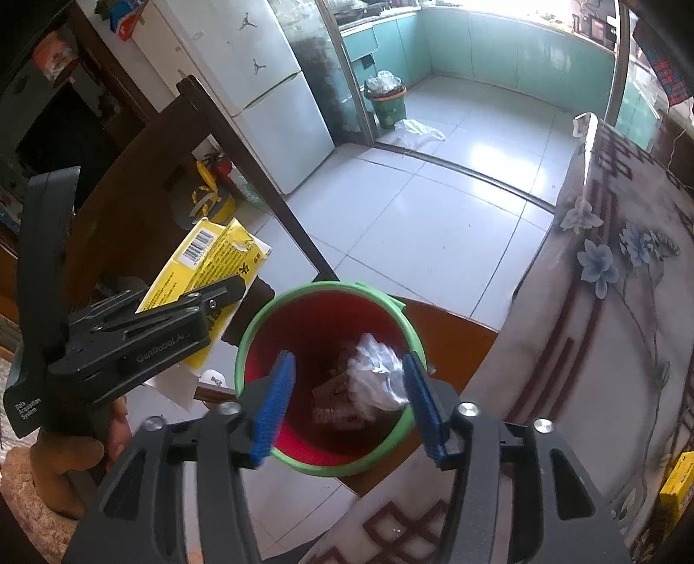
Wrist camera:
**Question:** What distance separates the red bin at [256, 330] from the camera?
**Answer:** approximately 34.7 cm

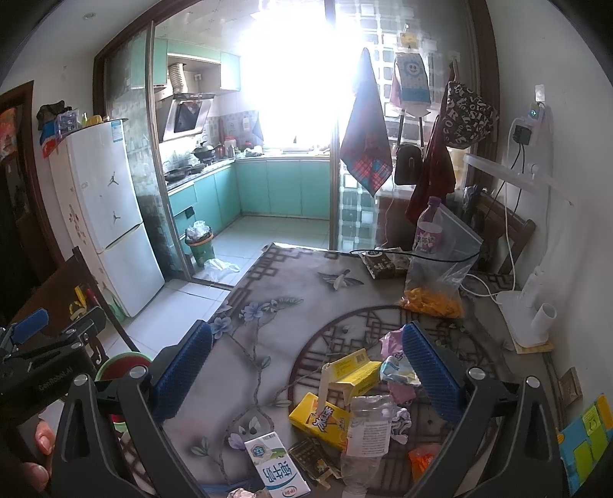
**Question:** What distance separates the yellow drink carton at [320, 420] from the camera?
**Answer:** approximately 28.9 cm

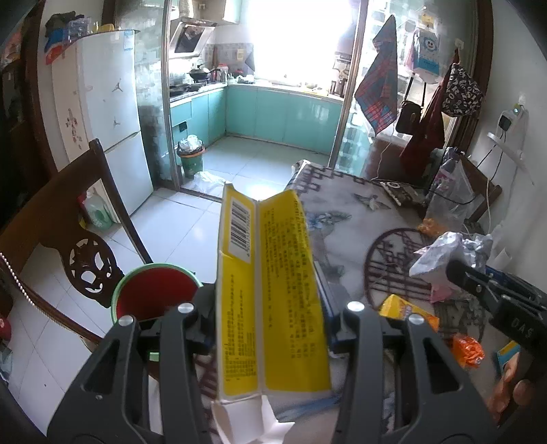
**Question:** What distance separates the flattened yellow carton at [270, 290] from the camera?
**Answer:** approximately 9.4 cm

